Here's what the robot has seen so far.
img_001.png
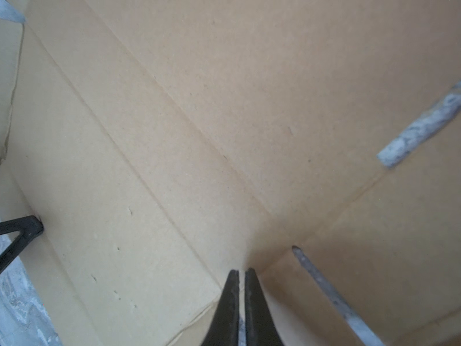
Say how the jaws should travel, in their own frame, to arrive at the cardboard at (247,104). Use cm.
right 0.5, up 7.1, forward 3.9
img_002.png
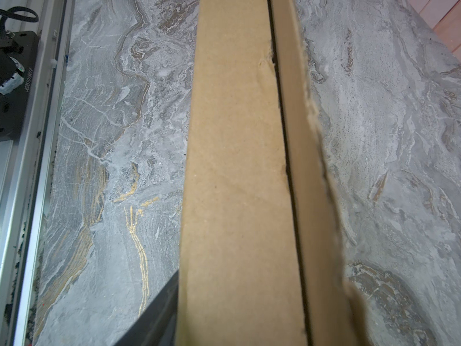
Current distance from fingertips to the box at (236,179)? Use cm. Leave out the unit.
4.9
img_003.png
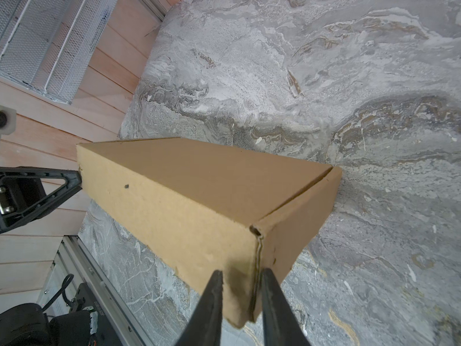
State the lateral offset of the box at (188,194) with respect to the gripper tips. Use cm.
left 2.9
